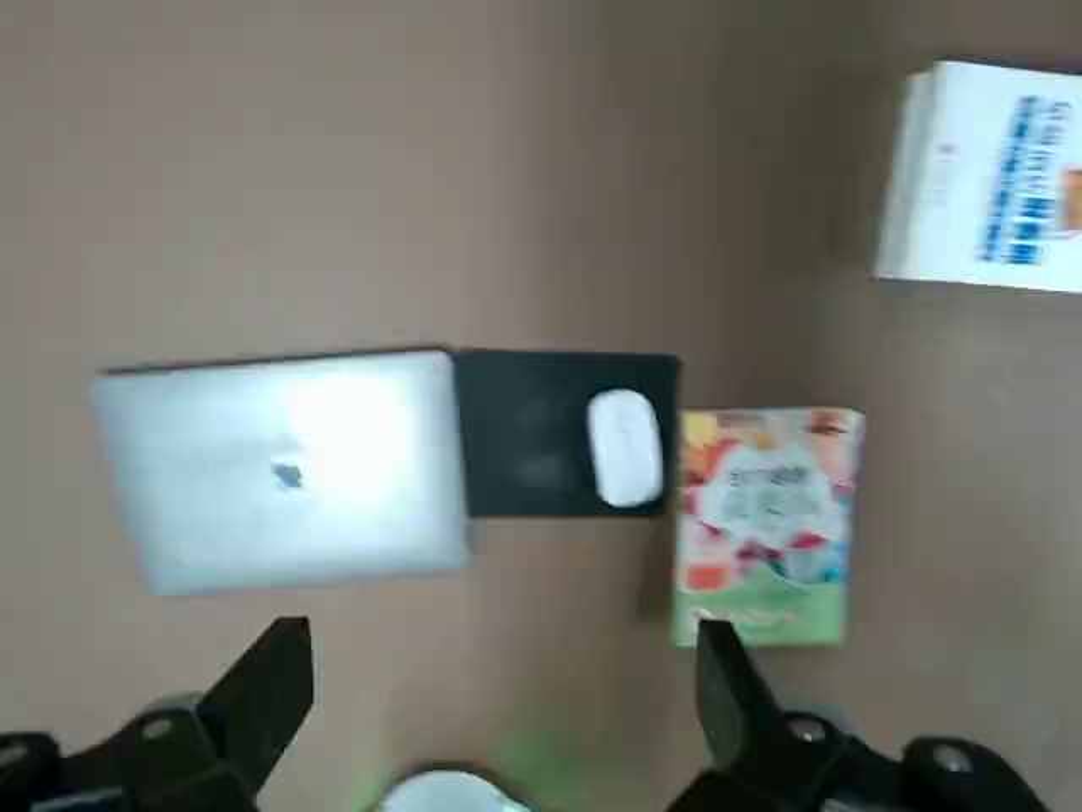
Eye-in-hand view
The object referred to as the silver-grey laptop near (x=313, y=469) is roughly 30 cm long.
Side to side, the width of the black mousepad near (x=524, y=401) is about 20 cm.
The vector from the silver-grey laptop near (x=313, y=469) to the book near (x=768, y=474) has a length of 43 cm.
